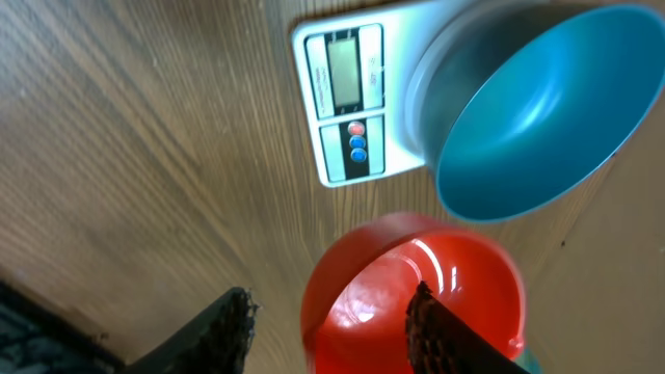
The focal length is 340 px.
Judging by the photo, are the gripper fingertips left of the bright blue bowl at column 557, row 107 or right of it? left
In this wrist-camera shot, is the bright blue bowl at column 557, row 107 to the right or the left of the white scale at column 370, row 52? right
